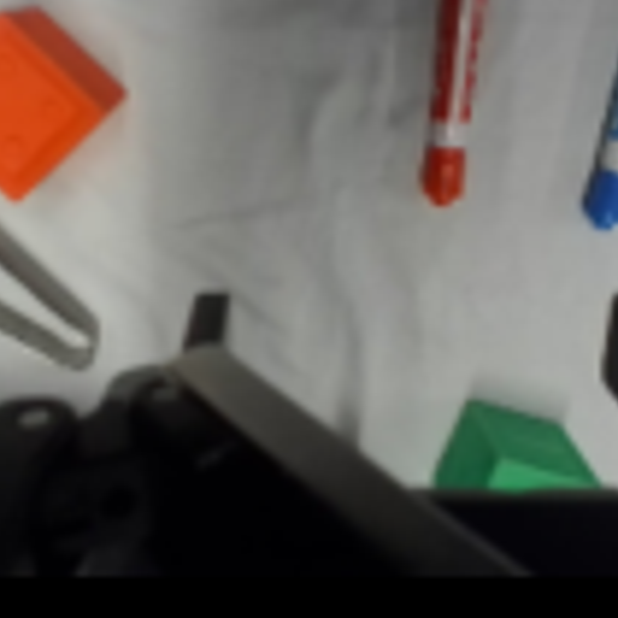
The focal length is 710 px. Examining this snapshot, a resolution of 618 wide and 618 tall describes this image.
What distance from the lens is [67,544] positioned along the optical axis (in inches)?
4.07

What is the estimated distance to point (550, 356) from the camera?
40.6cm

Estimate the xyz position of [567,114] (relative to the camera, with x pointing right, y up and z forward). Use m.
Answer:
(0.128, 0.096, 0.348)

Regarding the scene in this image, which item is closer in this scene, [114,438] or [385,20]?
[114,438]

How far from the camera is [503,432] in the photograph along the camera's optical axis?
39.4 centimetres

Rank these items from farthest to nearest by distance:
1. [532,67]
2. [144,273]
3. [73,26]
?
[144,273] > [532,67] > [73,26]

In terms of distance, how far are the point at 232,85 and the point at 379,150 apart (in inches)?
3.12

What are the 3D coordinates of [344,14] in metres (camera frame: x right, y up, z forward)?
(0.017, 0.138, 0.319)

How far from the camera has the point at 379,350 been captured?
39.7 cm

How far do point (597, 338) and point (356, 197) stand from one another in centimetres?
15.9

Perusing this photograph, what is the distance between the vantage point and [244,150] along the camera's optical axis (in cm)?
34.3

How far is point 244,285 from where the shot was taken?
1.229 feet

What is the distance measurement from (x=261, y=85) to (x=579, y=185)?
0.557ft

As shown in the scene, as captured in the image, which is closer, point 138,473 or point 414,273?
point 138,473

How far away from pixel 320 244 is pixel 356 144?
0.182ft

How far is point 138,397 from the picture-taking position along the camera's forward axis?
0.108m

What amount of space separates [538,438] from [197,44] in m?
0.272

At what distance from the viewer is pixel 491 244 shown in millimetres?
375

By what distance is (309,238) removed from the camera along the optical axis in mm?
366

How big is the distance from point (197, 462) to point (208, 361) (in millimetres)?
17

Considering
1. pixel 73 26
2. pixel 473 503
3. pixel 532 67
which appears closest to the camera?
pixel 473 503

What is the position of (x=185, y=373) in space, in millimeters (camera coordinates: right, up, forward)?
(-18, -9, 106)
